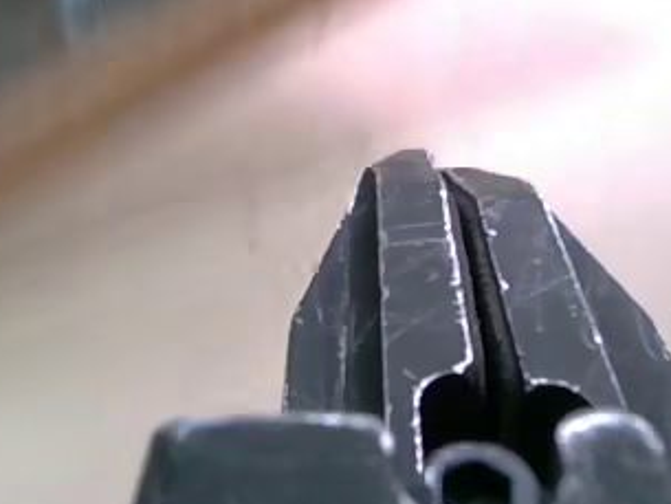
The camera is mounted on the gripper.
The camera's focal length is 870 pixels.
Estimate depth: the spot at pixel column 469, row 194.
roughly 8.2 cm
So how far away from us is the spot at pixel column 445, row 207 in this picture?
roughly 8.0 cm
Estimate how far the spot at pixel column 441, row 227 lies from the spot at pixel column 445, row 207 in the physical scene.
roughly 0.4 cm
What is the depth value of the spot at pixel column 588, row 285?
roughly 7.2 cm
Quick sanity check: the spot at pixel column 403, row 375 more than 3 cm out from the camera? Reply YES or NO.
YES
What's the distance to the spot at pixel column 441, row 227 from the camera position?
roughly 7.7 cm
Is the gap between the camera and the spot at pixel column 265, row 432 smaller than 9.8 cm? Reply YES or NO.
YES
